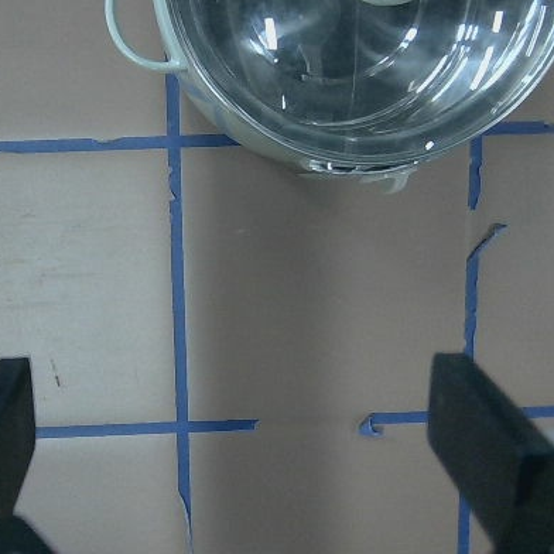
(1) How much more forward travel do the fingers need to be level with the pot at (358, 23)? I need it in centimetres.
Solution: 30.0
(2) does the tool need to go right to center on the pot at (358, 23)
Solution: Yes.
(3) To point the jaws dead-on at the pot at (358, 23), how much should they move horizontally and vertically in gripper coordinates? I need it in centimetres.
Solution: right: 9.6 / up: 10.3
